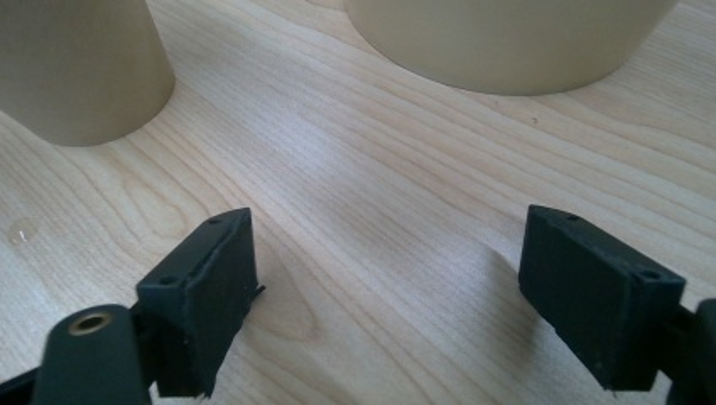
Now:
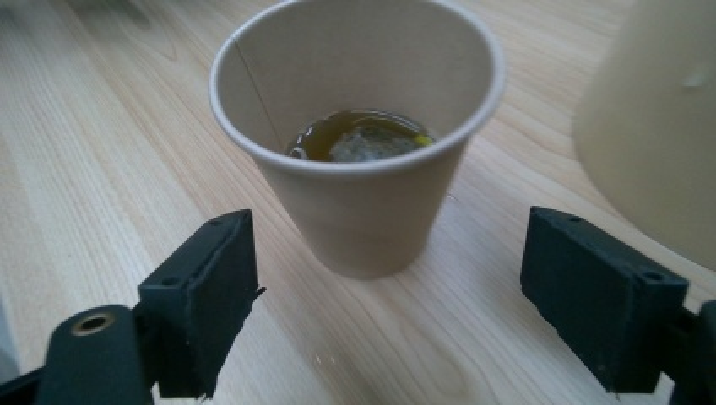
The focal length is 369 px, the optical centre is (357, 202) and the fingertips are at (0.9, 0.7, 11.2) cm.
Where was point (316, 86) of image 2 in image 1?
out of view
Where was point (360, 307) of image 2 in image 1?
[79, 172]
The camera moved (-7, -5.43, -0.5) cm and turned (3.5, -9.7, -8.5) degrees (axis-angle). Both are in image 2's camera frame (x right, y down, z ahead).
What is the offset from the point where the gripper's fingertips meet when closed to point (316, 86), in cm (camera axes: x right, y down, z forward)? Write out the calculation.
Match in image 1: out of view, so can't triangulate
Depth by eye ≈ 13.1 cm
Right of the camera = (x - centre x) * depth / focal length = (316 - 357) * 13.1 / 369 = -1.5 cm
Down from the camera = (y - centre y) * depth / focal length = (86 - 202) * 13.1 / 369 = -4.1 cm
Offset = (right, down, depth) - fingertips = (-1.5, -4.1, 13.1) - (0.9, 0.7, 11.2) = (-2.4, -4.8, 1.9) cm
Would closing now pinch that exact spot? no
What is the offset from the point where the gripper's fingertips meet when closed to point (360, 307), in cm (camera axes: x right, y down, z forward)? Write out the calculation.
Match in image 1: (79, 172)
Lens distortion: small
Corrected for the turn = (79, 172) rotated by (-3.5, 9.7, 8.5) degrees = (173, 164)
Parallax in x = 173 - 360 = -187 px
Pixels from centre = 173 - 357 = -184 px
Depth = (focal length * move right - pixels from centre * move ahead) / parallax = (369 * (-7) - (-184) * (-0.5)) / (-187) = (-2583 - 92) / (-187) = -2675 / (-187) = 14.3 cm
Right of the camera = (x - centre x) * depth / focal length = (360 - 357) * 14.3 / 369 = 0.1 cm
Down from the camera = (y - centre y) * depth / focal length = (307 - 202) * 14.3 / 369 = 4.1 cm
Offset = (right, down, depth) - fingertips = (0.1, 4.1, 14.3) - (0.9, 0.7, 11.2) = (-0.8, 3.4, 3.1) cm
Would closing now pinch that exact spot? no
